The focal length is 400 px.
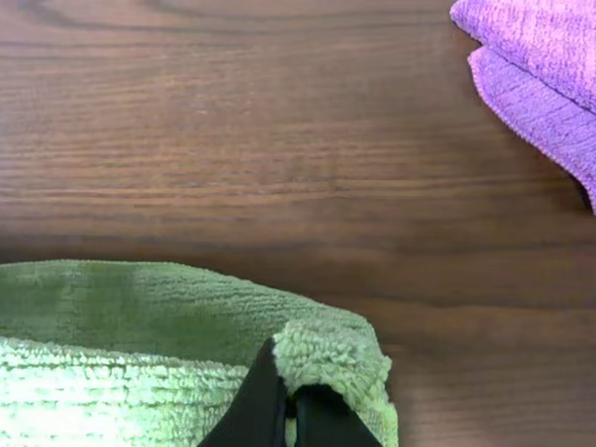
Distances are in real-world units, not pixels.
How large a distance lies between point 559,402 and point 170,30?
11.90 inches

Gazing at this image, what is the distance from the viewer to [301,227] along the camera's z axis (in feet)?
0.695

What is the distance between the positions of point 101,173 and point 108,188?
1.2 cm

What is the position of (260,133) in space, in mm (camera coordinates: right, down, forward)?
(-22, -52, 233)

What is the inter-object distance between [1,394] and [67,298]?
64 mm

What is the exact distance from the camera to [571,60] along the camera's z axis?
208 millimetres

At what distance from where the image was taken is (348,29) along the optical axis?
25.4cm

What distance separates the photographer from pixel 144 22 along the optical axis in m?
0.272

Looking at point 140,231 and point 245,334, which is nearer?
point 245,334

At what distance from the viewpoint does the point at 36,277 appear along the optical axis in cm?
20.0

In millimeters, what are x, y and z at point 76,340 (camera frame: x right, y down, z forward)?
(-108, 57, 192)

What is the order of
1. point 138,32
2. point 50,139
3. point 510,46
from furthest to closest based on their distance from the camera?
1. point 138,32
2. point 50,139
3. point 510,46

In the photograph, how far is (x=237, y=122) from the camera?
23.7 cm

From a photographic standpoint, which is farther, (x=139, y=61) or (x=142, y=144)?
(x=139, y=61)

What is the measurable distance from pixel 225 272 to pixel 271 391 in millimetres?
144

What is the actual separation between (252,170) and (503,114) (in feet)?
0.460

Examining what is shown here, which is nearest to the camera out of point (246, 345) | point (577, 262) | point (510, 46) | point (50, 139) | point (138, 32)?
point (246, 345)

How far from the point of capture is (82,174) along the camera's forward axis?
0.768 feet

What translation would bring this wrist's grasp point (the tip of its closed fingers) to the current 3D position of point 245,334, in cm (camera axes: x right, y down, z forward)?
(-2.1, 1.4, 8.1)

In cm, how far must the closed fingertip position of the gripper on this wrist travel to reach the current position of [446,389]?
11.8

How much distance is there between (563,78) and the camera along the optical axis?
21.0 cm

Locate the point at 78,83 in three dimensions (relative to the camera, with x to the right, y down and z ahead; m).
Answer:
(-0.144, -0.091, 0.258)

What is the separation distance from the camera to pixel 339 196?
8.50 inches

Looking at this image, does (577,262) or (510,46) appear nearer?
(577,262)

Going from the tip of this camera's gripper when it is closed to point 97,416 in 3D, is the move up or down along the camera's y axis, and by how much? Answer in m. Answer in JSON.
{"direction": "down", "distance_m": 0.031}

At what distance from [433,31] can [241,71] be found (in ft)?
0.398

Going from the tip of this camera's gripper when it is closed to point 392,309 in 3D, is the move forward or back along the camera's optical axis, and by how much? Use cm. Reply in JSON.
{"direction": "forward", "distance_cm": 10.0}
